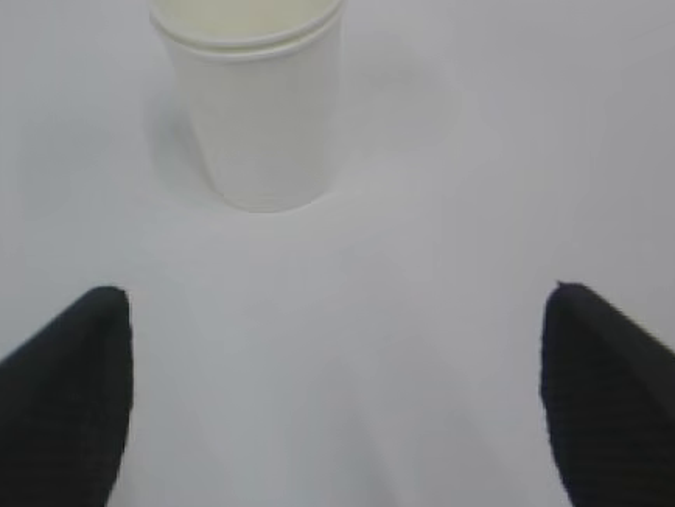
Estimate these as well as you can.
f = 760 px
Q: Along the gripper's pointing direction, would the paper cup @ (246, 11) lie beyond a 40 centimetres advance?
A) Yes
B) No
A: B
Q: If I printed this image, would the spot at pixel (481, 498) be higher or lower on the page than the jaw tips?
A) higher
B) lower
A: B
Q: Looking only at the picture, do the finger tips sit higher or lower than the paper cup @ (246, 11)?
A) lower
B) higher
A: A
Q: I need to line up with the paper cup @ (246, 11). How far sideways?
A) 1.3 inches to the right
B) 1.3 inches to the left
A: B
